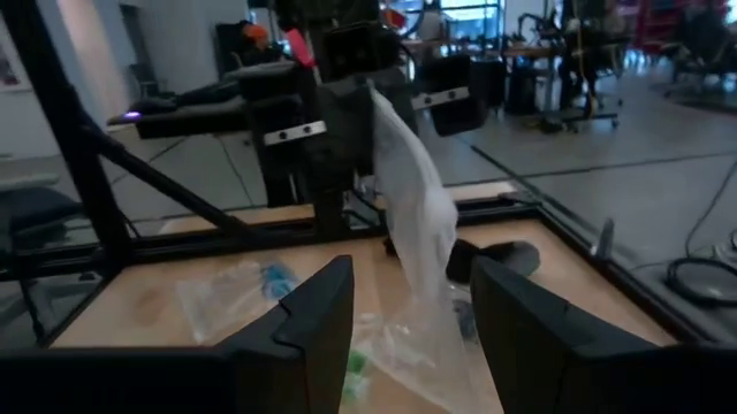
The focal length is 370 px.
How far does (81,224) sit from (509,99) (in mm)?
4085

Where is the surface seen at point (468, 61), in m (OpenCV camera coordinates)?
(0.078, -0.119, 0.303)

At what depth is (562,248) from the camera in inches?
22.23

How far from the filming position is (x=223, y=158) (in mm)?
3720

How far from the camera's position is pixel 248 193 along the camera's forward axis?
279.6 centimetres

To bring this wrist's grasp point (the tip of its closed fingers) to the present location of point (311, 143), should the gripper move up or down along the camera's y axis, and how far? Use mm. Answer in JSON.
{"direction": "up", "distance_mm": 71}

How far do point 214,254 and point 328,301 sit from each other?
24.41 inches

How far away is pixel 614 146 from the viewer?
10.451 feet

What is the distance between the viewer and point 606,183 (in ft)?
8.225

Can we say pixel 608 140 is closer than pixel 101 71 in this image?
Yes

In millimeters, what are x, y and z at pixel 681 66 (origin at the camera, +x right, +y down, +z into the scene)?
(3697, -1701, 4435)

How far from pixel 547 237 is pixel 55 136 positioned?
2.460 ft

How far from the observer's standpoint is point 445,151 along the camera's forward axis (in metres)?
3.520

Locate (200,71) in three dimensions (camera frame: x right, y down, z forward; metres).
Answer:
(-2.159, -1.723, 4.701)

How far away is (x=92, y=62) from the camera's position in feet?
13.626

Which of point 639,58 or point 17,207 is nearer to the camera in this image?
point 17,207

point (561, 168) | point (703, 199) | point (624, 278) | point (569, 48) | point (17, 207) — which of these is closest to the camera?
point (624, 278)

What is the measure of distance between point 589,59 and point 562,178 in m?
1.758

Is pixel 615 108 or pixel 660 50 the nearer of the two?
pixel 615 108

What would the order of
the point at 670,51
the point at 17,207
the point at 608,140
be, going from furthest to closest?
the point at 670,51 → the point at 608,140 → the point at 17,207

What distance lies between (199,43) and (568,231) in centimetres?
511.5

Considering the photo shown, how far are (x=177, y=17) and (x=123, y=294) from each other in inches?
196.72

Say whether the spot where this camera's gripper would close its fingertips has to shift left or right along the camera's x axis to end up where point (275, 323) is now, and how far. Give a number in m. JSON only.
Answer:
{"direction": "left", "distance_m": 0.028}

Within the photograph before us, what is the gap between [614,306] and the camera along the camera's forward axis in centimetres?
44.1

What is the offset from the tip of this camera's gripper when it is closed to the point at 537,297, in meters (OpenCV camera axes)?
(0.023, 0.000, -0.033)

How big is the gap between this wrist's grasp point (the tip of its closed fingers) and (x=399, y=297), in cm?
39.5

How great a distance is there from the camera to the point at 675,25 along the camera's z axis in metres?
4.322
